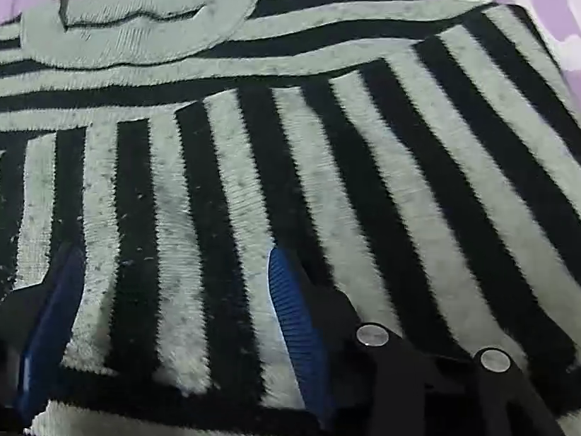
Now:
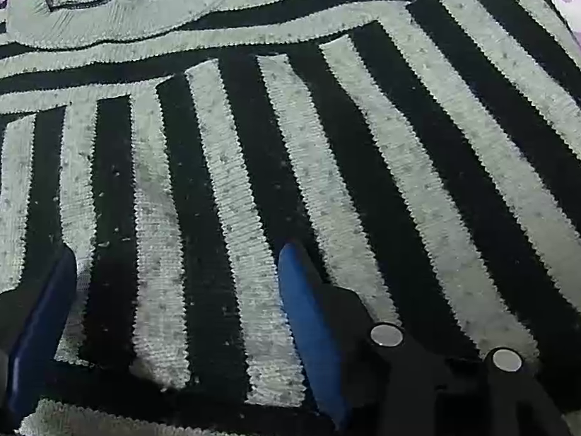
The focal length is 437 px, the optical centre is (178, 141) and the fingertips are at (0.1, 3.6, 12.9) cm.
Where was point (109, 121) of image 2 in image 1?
[128, 143]
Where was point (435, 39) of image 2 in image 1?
[437, 79]
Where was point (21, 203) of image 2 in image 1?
[45, 220]
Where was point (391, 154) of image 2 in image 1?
[395, 184]
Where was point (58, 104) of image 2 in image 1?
[78, 125]
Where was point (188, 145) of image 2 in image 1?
[206, 170]
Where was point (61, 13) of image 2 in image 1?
[76, 32]
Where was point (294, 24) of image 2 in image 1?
[305, 57]
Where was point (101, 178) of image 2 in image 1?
[124, 199]
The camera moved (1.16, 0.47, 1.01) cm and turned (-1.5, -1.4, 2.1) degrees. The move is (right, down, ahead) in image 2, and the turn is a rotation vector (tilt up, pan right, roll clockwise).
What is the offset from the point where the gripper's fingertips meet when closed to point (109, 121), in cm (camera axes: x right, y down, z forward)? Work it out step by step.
Match in image 1: (128, 143)
Lens distortion: small
With the camera's turn undone = (128, 143) rotated by (1.5, 1.4, -2.1) degrees = (139, 133)
Disparity in x = 139 - 109 = 30 px
Pixels from centre = 139 - 178 = -39 px
Depth = (focal length * move right - pixels from centre * move ahead) / disparity = (437 * 1.16 - (-39) * 1.01) / 30 = (506.92 - (-39.39)) / 30 = 546.31 / 30 = 18.2 cm
Right of the camera = (x - centre x) * depth / focal length = (109 - 178) * 18.2 / 437 = -2.9 cm
Down from the camera = (y - centre y) * depth / focal length = (121 - 141) * 18.2 / 437 = -0.8 cm
From the fingertips = (right, down, depth) - fingertips = (-2.9, -0.8, 18.2) - (0.1, 3.6, 12.9) = (-3.0, -4.4, 5.3) cm
Would the fingertips close on that exact spot? no
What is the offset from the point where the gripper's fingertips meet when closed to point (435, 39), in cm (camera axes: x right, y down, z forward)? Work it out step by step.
Match in image 1: (437, 79)
Lens distortion: too large to triangulate
Estimated depth: about 14.0 cm
Right of the camera: about 9.6 cm
Down from the camera: about -3.8 cm
From the fingertips = (right, down, depth) - fingertips = (9.6, -3.8, 14.0) - (0.1, 3.6, 12.9) = (9.5, -7.4, 1.1) cm
Would the fingertips close on that exact spot? no
